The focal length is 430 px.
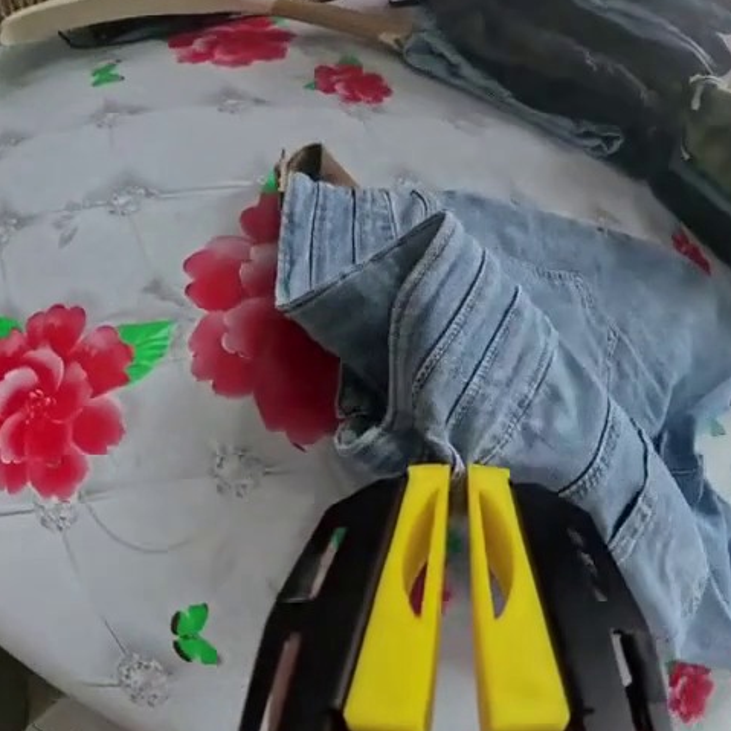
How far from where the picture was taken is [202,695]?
0.734ft

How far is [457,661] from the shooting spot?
0.258 m

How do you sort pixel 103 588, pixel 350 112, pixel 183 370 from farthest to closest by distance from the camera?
pixel 350 112 > pixel 183 370 > pixel 103 588

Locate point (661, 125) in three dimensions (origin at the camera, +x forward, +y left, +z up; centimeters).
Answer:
(50.4, -40.8, 39.2)

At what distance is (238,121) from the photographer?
1.371 feet

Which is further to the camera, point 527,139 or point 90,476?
point 527,139

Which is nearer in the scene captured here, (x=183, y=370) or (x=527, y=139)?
(x=183, y=370)

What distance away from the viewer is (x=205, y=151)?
1.295 ft

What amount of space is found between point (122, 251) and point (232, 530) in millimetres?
248

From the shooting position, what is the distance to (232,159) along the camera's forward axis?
39.7 centimetres

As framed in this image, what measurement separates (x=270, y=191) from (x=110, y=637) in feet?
1.232

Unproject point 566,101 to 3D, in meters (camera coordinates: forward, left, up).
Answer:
(0.501, -0.247, 0.380)

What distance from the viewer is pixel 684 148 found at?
1.619 feet

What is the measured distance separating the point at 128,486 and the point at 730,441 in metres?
0.653

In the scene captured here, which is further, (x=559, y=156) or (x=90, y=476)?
(x=559, y=156)

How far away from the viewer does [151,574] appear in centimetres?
25.2

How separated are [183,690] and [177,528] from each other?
11.0 centimetres

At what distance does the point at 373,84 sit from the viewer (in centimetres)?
48.5

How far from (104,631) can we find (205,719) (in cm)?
9.1

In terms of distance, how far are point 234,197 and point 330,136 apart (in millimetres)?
128

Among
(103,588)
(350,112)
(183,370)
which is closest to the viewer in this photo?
(103,588)

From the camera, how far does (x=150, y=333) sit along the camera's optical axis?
322 mm

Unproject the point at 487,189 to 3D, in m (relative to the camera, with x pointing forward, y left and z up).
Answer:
(0.458, -0.127, 0.202)
